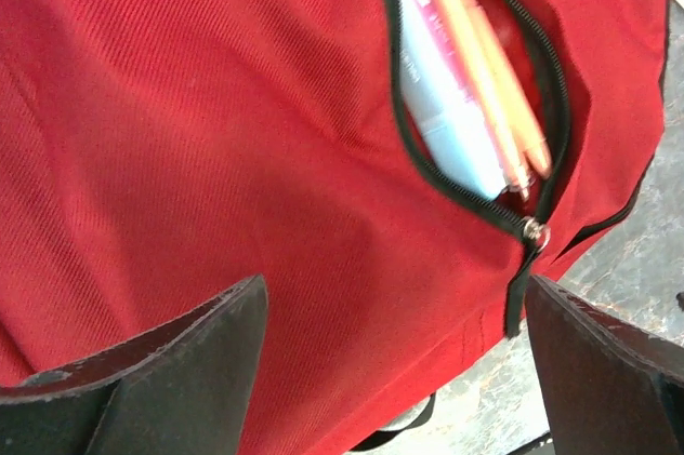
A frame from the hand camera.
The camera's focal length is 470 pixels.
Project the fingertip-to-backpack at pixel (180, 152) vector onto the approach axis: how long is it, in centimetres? 2.1 cm
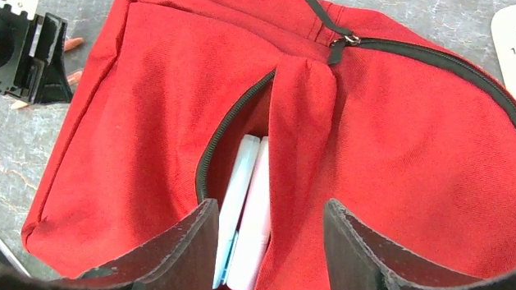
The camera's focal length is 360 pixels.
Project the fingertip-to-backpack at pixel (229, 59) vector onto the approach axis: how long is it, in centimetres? 14.1 cm
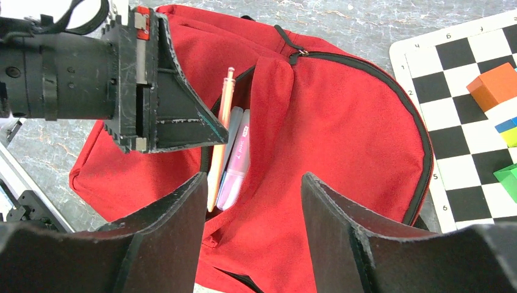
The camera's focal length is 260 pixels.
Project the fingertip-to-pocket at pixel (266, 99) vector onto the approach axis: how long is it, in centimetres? 13.7 cm
